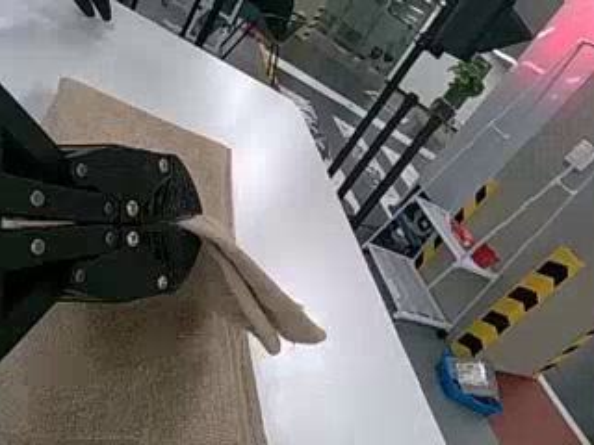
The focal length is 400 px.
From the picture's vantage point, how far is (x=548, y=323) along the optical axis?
2031 mm

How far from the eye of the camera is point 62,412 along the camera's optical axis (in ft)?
0.709

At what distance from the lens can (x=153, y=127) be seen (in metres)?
0.461

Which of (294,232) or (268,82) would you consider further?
(268,82)

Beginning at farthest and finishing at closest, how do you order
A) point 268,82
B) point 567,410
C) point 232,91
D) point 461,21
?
1. point 268,82
2. point 567,410
3. point 461,21
4. point 232,91

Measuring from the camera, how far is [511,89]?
7.926 ft

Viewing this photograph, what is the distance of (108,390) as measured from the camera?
23.5 cm

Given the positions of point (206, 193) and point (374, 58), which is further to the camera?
point (374, 58)

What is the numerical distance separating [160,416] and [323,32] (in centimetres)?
809.4

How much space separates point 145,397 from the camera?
0.793 ft

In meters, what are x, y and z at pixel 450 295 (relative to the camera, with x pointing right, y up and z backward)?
(0.883, -0.423, -2.242)

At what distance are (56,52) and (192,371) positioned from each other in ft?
1.437

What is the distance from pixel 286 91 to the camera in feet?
14.922

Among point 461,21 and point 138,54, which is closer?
point 138,54

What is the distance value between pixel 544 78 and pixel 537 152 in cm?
40.5

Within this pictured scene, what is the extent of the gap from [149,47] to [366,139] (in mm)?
4307

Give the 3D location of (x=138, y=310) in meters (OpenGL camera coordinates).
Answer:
(-0.105, -0.059, -0.282)

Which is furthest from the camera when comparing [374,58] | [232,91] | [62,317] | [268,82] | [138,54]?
[374,58]

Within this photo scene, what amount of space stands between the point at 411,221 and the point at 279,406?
2.633 m

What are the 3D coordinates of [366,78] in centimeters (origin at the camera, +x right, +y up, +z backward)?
(148.0, 303.9, -837.9)

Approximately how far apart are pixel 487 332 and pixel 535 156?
992 mm

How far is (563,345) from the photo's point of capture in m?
2.229

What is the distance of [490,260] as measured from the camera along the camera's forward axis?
6.184ft
